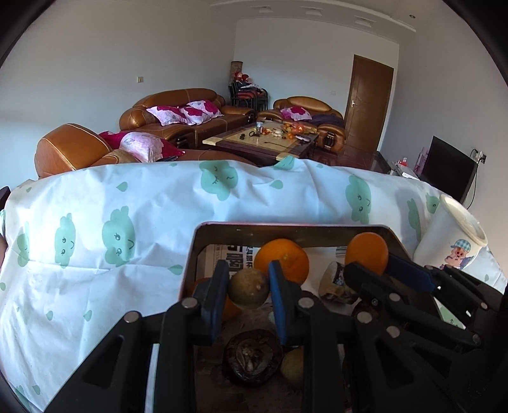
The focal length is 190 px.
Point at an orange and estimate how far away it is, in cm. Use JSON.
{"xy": [293, 260], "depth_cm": 14.7}
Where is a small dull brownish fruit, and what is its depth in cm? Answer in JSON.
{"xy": [249, 286], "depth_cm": 10.2}
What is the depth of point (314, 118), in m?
2.96
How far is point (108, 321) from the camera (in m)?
0.12
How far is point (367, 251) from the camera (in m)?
0.12
